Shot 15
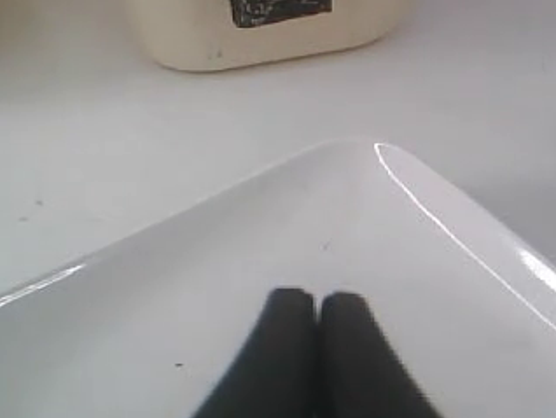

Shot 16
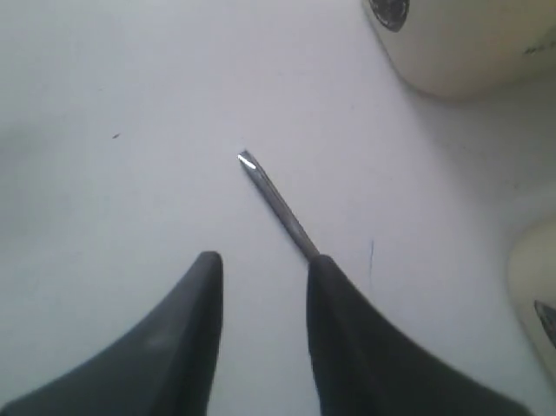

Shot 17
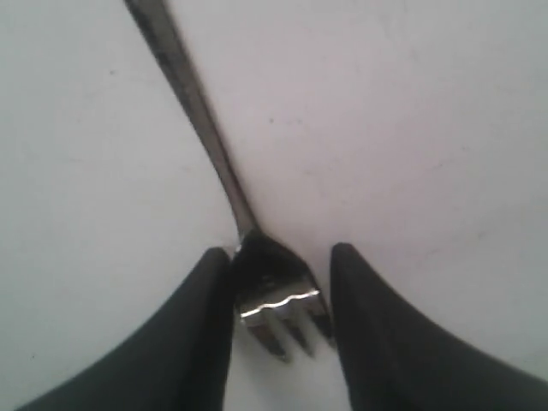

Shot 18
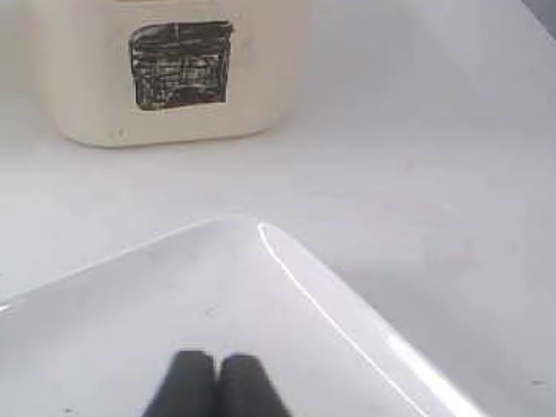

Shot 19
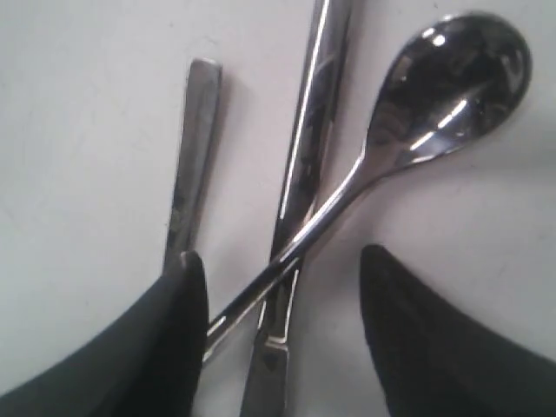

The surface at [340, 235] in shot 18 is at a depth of 0.412 m.
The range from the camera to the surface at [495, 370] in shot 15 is 0.310 m.
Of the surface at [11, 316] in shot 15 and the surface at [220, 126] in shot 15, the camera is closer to the surface at [11, 316] in shot 15.
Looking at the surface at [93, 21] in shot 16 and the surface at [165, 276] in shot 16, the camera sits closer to the surface at [165, 276] in shot 16.
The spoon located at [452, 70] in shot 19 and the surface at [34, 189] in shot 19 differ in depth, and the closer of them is the spoon located at [452, 70] in shot 19.
